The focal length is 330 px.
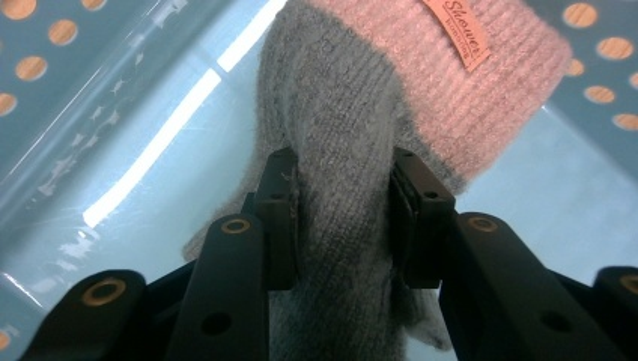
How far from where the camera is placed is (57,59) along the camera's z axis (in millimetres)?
111

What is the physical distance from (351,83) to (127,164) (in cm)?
9.6

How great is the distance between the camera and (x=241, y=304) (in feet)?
0.174

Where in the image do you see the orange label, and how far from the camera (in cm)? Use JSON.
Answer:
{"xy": [458, 35], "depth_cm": 9.9}

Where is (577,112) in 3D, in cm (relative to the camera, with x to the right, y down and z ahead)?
(10.7, -2.8, 13.3)

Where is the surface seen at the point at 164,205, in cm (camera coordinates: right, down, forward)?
(-6.2, 1.0, 13.2)

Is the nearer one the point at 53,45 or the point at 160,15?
the point at 53,45

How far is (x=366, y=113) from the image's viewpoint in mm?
91

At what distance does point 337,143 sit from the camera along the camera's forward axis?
9.0cm

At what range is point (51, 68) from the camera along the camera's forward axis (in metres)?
0.111

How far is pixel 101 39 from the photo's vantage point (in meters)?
0.119

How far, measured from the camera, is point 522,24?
11.1cm

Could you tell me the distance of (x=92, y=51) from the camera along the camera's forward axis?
120 mm

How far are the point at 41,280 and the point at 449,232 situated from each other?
0.150m

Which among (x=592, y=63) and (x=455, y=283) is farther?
(x=592, y=63)

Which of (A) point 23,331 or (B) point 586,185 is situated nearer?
(A) point 23,331

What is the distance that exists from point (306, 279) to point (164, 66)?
0.338 feet

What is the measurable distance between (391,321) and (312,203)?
4.0 cm
